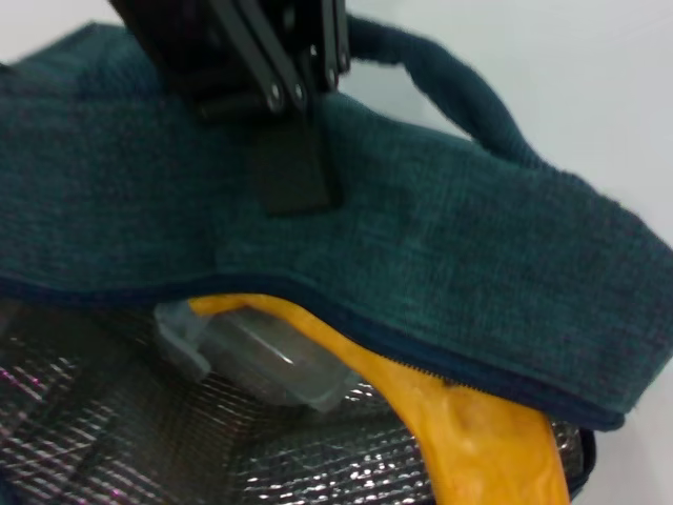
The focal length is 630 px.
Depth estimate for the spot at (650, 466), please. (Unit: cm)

Along the camera's viewing axis, the spot at (650, 466) is 34.5cm out.

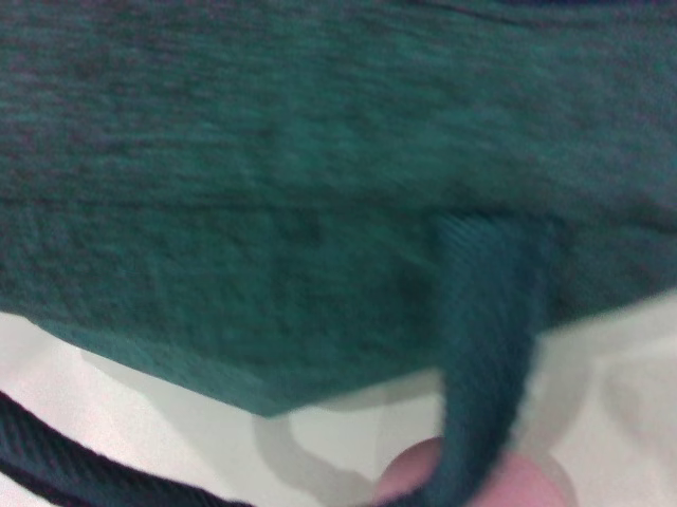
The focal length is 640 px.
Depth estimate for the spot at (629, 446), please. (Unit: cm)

Along the camera's viewing axis, the spot at (629, 446) is 22.5cm out.

